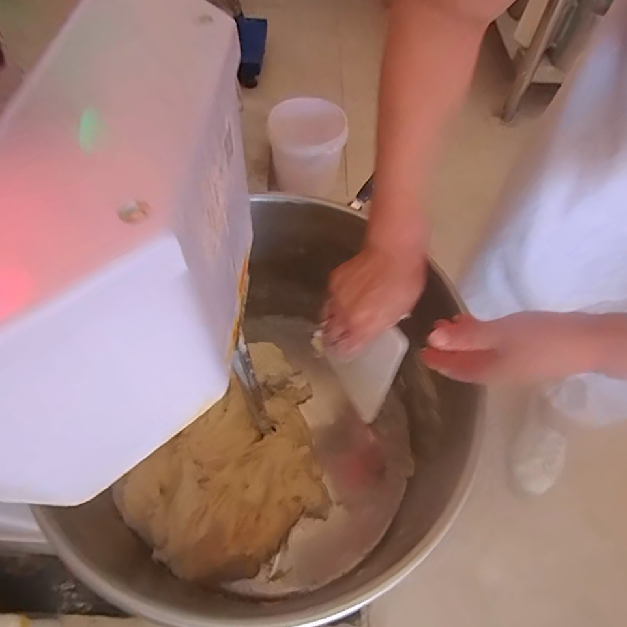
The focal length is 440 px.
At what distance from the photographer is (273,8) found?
142.5cm

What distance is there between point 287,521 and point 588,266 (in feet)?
1.545

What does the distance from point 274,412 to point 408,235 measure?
30.8 cm

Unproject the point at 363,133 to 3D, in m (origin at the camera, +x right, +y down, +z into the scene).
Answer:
(0.144, -0.522, 1.280)

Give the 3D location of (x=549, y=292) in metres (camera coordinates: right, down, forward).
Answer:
(0.297, -0.027, 0.557)

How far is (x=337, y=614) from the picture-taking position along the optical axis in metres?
0.300

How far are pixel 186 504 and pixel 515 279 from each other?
47.9cm

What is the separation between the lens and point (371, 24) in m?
1.477

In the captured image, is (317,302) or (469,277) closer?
(469,277)

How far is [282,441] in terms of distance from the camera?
56.4cm

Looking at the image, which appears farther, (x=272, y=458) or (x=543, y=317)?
(x=272, y=458)

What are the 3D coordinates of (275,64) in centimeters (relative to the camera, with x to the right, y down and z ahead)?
(-12.4, -80.6, 143.3)

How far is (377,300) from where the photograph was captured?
39.7 centimetres

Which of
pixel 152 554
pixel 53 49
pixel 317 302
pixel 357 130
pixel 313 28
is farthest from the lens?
pixel 313 28

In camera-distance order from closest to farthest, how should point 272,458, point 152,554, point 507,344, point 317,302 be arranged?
point 507,344
point 152,554
point 272,458
point 317,302

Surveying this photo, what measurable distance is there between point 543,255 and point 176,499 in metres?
0.508

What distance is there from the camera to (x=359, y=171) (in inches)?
51.56

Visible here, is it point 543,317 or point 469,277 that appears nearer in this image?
point 543,317

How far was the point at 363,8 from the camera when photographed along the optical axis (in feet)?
4.875

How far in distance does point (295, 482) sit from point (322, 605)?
245 mm

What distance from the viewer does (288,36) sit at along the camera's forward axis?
144.6cm

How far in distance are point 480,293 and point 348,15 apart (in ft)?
4.295

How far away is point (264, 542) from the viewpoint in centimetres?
50.7
